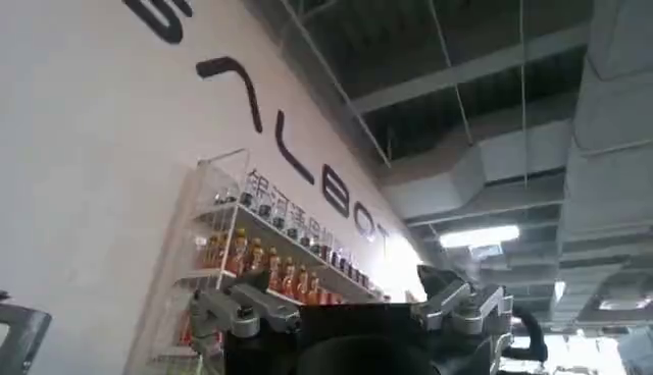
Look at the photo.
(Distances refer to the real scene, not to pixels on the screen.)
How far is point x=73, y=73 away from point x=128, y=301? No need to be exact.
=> 25 in.
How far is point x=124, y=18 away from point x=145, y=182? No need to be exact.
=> 22 in.
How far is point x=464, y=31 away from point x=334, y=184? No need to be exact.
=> 52 in.
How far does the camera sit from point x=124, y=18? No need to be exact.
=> 42 in.
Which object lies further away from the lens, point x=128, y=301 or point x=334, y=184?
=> Point x=334, y=184.
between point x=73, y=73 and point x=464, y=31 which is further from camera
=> Point x=464, y=31.
